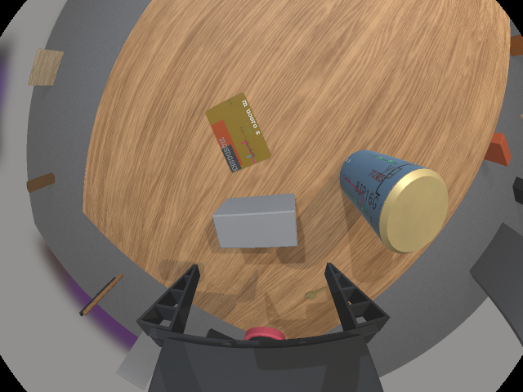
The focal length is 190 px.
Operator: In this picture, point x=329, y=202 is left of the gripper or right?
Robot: right
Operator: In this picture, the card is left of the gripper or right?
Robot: left
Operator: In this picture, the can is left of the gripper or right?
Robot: right
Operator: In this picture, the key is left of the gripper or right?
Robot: right
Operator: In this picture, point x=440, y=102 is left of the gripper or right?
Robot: right
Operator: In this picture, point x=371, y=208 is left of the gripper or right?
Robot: right
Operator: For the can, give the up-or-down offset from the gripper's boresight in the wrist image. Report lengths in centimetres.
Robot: up by 6
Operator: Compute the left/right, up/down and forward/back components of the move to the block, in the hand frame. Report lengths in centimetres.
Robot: left by 0; up by 1; forward by 7
